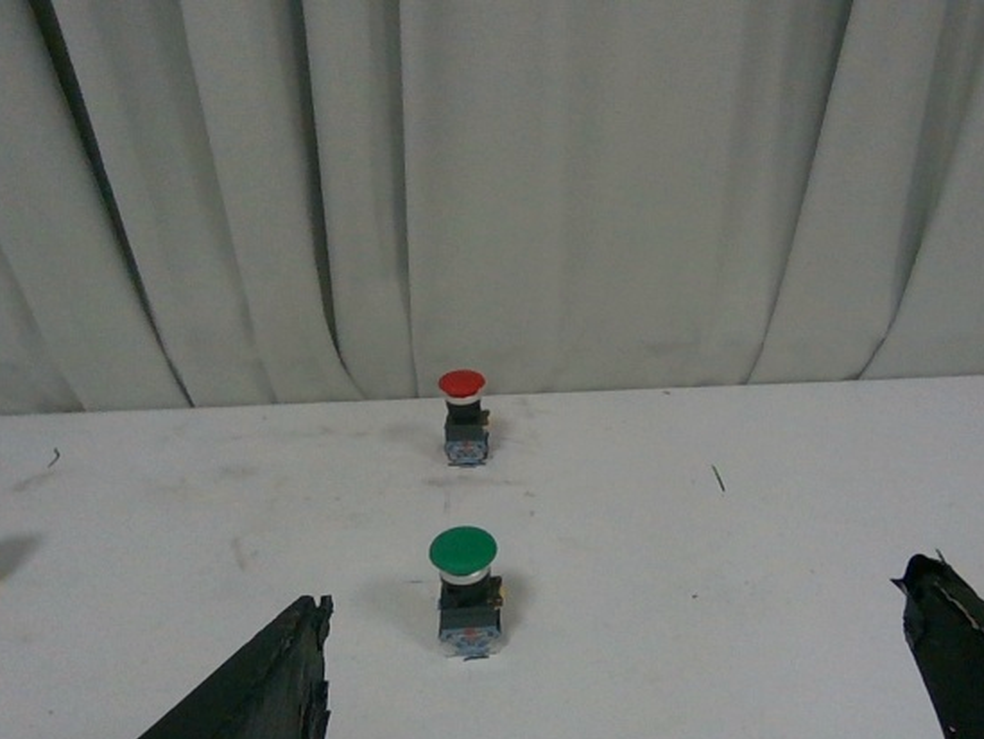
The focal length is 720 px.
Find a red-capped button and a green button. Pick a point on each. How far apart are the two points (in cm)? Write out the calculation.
Red-capped button: pixel (459, 384), depth: about 57.7 cm
Green button: pixel (463, 551), depth: about 39.6 cm
Difference in the image plane: about 10.8 cm
Depth difference = 57.7 - 39.6 = 18.1 cm
Total distance = sqrt(difference in the image plane^2 + depth difference^2) = sqrt(10.8^2 + 18.1^2) = 21.1 cm
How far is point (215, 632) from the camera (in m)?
0.45
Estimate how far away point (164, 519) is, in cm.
55.5
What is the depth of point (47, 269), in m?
0.61
